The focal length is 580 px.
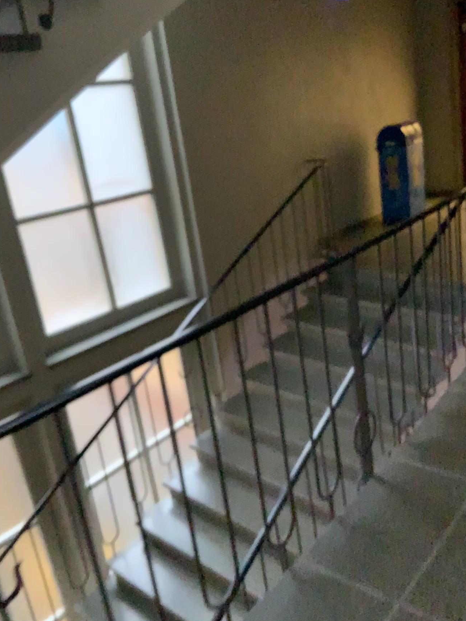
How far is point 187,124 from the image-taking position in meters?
4.87

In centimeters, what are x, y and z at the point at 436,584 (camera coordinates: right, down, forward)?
(61, 82, 176)

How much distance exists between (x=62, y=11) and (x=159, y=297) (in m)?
3.16

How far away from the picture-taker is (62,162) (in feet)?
13.7

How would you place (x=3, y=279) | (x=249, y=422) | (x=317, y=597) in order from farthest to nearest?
1. (x=3, y=279)
2. (x=249, y=422)
3. (x=317, y=597)

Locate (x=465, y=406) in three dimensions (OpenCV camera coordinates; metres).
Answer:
(1.08, 0.44, 2.70)

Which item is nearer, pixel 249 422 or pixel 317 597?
pixel 317 597

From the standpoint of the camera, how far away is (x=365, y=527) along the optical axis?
2.05 metres

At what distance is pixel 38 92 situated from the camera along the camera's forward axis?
1.93 m

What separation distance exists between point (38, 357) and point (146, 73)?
232 cm

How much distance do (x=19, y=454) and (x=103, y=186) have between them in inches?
81.1

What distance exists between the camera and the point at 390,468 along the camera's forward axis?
236 cm

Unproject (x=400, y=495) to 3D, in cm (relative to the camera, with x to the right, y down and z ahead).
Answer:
(63, 69, 218)

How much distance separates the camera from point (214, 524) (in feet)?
13.4

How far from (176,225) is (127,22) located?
110 inches

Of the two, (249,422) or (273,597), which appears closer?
(273,597)

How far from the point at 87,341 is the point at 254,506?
1.71m

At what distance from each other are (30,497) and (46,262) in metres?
1.71

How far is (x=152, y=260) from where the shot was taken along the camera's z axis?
496cm

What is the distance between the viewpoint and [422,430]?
2.63m

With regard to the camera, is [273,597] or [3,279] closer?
[273,597]

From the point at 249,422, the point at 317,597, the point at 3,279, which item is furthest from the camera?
the point at 3,279

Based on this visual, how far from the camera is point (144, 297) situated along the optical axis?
4.88 meters
